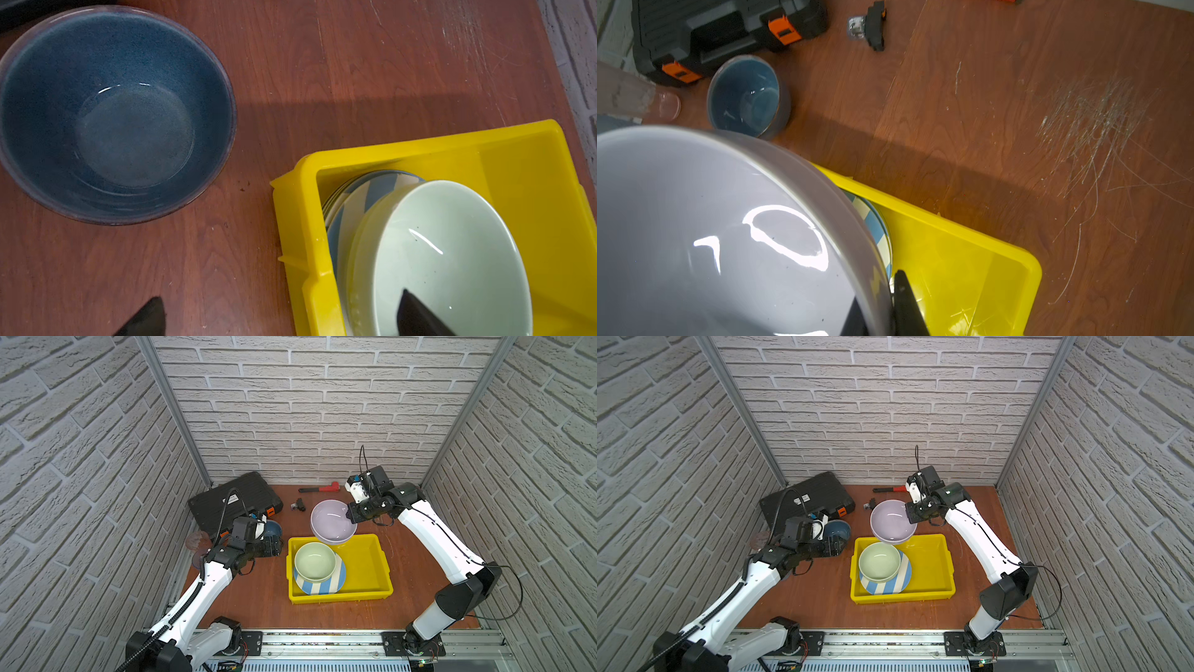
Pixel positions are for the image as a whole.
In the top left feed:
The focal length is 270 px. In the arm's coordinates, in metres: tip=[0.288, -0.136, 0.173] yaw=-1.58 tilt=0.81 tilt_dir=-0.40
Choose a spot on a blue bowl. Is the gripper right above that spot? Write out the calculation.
Blue bowl: pixel (113, 115)
Going straight down, the gripper lands at: (210, 264)
Gap right in the image ≈ -0.090 m
Gap up in the image ≈ 0.115 m
Image right, in the arm's axes = (cos(yaw), sin(yaw)) = (cos(-1.58), sin(-1.58)) = (-0.009, -1.000)
Image up, in the arm's axes = (-sin(yaw), cos(yaw)) = (1.000, -0.009)
Move = gap right · image right + gap up · image up = -0.090 · (-0.009, -1.000) + 0.115 · (1.000, -0.009) = (0.116, 0.089) m
Goal = tip + move = (0.288, -0.136) + (0.116, 0.089) = (0.404, -0.047) m
Length of the move = √(0.116² + 0.089²) = 0.146 m
Lined up (within 0.02 m)? 0.146 ≥ 0.02, so no
